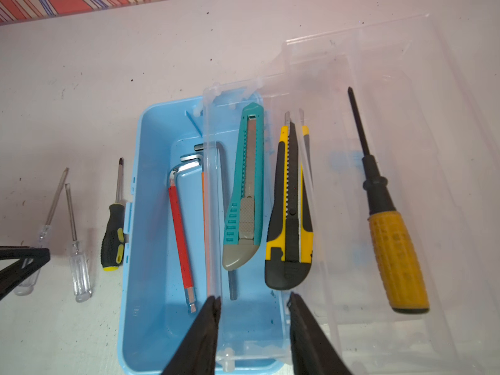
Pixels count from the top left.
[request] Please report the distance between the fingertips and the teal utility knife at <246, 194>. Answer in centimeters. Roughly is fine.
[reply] It measures 11 centimeters.
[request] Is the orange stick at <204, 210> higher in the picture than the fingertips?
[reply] Yes.
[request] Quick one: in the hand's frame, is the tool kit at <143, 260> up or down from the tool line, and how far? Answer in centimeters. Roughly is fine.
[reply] The up/down offset of the tool kit at <143, 260> from the tool axis, in the gripper's own frame, is 8 centimeters down.
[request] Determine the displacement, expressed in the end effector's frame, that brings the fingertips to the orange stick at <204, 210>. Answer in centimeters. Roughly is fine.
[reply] Shift 6 centimeters left, 6 centimeters down and 17 centimeters forward.
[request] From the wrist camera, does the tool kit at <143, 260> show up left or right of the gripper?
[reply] Left, judging by the image.
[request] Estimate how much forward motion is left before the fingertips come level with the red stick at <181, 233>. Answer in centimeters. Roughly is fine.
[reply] Approximately 16 centimeters.
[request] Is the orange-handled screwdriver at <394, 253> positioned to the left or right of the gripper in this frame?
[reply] Should be right.
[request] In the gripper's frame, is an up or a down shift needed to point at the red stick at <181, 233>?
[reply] In the end effector's frame, pointing straight at the red stick at <181, 233> requires the gripper to move down.
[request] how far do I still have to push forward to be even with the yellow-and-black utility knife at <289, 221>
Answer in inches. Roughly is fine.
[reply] I'd say 3 inches.
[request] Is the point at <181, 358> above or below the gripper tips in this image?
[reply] The point at <181, 358> appears below the gripper tips in the image.
